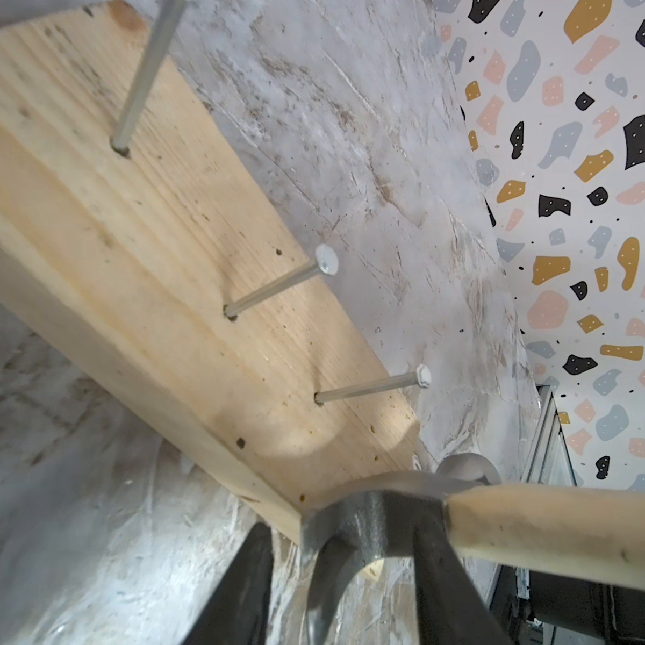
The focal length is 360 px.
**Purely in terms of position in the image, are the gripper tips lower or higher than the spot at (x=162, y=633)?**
The gripper tips are higher in the image.

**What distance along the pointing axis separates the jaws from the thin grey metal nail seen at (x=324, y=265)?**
Approx. 0.8 inches.

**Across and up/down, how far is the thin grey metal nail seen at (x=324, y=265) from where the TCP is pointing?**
Move 0.1 inches left and 2.5 inches up to align with the thin grey metal nail seen at (x=324, y=265).

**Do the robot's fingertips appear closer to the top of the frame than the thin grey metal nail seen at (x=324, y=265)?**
No.

